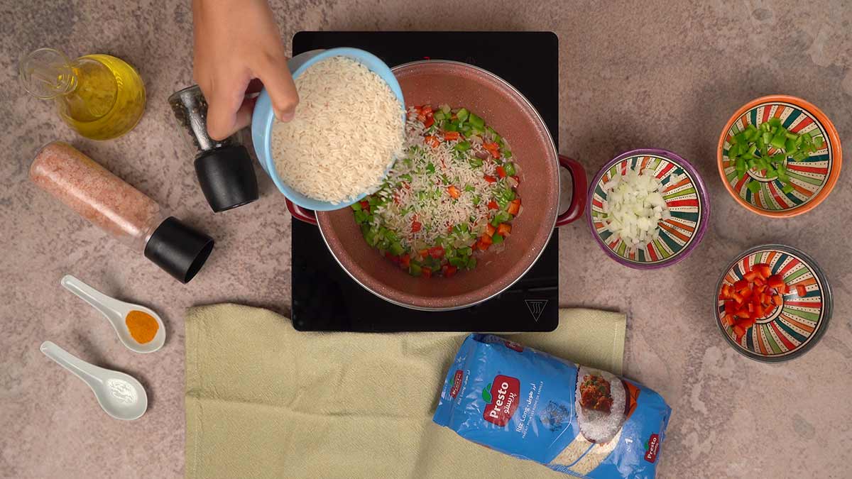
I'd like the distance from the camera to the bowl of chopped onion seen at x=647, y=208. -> 790 mm
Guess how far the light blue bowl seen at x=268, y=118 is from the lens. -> 600 mm
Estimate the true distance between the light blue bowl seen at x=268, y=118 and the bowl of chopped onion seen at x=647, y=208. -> 424 mm
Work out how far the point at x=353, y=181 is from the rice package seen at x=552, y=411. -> 326 mm
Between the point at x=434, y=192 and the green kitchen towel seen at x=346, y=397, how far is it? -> 255 mm
